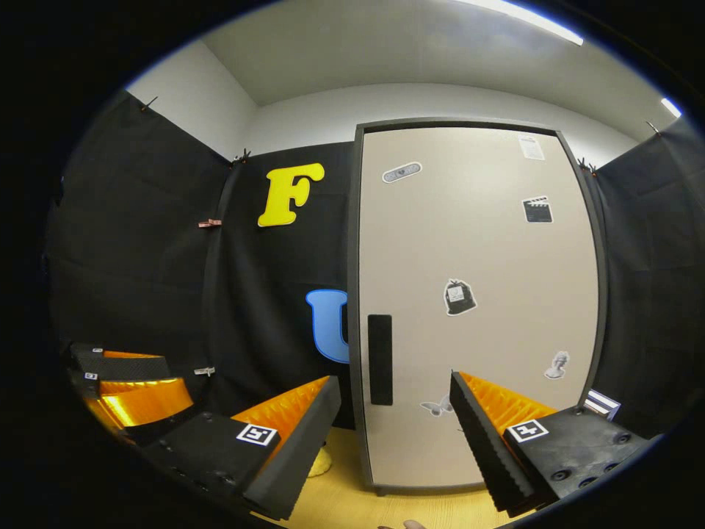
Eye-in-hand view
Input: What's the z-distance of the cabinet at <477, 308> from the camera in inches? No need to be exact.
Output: 10
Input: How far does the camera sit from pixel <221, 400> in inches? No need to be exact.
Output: 32
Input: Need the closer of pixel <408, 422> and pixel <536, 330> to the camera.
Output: pixel <536, 330>
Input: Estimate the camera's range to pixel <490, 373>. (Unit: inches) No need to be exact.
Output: 9
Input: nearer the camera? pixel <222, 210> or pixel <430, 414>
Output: pixel <430, 414>
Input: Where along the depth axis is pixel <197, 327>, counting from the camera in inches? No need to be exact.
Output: 32
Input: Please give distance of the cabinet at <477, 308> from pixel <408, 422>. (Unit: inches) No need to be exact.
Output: 8
